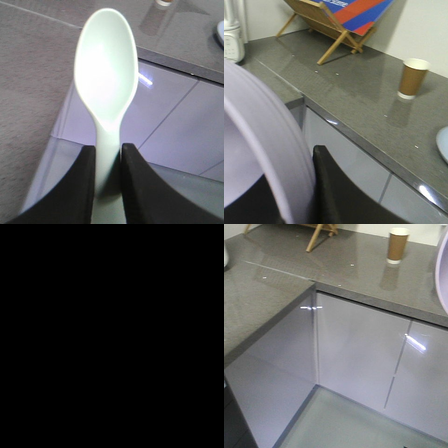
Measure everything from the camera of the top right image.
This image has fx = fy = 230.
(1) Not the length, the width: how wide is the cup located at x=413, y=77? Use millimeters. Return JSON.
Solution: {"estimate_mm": 74}
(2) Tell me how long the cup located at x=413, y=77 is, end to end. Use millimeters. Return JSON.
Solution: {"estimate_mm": 149}
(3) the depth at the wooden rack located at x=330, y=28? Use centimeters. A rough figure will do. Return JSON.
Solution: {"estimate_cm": 114}
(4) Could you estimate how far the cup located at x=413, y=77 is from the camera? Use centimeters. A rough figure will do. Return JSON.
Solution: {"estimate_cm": 80}
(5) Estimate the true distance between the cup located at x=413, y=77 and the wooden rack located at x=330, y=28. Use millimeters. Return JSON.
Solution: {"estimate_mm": 502}
